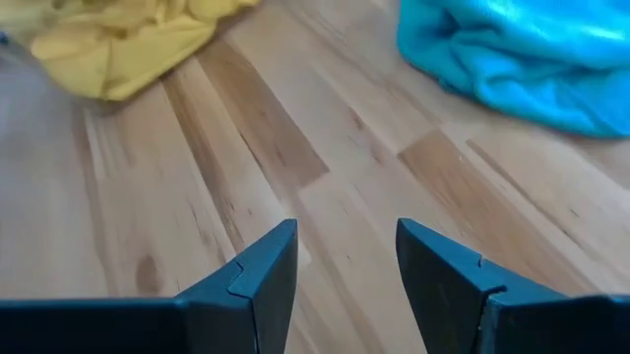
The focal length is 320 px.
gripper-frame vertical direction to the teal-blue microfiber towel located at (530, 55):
up
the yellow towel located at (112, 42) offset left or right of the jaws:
191 millimetres left
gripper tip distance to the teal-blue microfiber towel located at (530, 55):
200 millimetres
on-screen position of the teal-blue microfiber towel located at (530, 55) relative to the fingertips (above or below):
above
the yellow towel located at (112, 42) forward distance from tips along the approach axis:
199 millimetres
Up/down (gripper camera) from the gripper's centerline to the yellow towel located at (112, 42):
up
